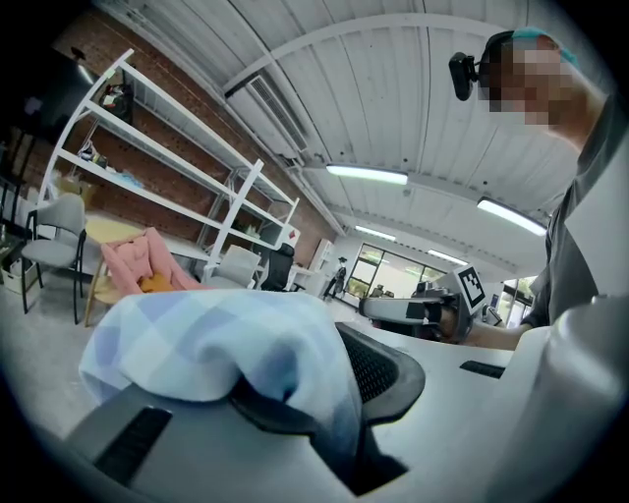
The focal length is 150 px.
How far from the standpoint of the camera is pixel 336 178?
3.036 metres

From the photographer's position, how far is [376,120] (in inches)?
53.70

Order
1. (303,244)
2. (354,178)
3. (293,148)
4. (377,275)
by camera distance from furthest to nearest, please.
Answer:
(377,275), (303,244), (354,178), (293,148)

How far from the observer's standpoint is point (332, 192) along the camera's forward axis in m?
3.750

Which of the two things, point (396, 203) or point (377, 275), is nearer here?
point (396, 203)

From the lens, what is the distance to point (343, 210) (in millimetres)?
4361

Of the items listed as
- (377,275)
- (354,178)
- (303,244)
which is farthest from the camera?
(377,275)

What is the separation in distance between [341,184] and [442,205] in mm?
2128

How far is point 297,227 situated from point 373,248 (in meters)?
3.177

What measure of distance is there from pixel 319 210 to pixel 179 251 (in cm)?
373.9

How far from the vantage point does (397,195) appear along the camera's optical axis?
2.619 metres

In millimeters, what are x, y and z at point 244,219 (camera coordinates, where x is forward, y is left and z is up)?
(2531, 1348, 592)

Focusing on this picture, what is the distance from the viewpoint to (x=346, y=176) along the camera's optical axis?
2.817 metres

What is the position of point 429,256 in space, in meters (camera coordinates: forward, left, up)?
(4.609, -4.029, -0.184)

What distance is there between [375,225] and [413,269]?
2186 millimetres

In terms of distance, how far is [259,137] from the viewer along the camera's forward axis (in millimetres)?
2010

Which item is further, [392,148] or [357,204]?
[357,204]

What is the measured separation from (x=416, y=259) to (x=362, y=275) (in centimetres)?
207.7

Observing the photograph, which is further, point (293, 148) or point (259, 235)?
point (259, 235)

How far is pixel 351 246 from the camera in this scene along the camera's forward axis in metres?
5.854

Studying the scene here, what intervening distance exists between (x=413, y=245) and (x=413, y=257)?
0.512 m

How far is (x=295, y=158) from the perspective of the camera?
2.529 m

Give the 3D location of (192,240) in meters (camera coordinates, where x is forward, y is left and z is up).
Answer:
(1.862, 1.906, 0.176)
